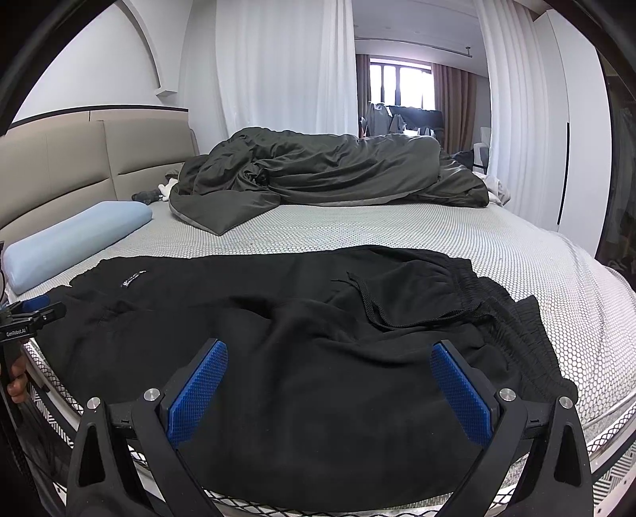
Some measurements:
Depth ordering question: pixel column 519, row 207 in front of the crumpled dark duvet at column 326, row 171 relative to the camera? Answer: no
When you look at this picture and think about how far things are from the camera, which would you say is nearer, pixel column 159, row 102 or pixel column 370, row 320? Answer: pixel column 370, row 320
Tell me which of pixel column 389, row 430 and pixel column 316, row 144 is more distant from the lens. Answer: pixel column 316, row 144
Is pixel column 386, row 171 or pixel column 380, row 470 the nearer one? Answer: pixel column 380, row 470
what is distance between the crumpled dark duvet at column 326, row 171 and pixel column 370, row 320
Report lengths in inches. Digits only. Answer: 30.0
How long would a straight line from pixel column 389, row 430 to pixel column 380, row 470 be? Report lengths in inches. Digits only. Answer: 1.2
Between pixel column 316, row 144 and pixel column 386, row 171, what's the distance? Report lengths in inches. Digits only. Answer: 12.5
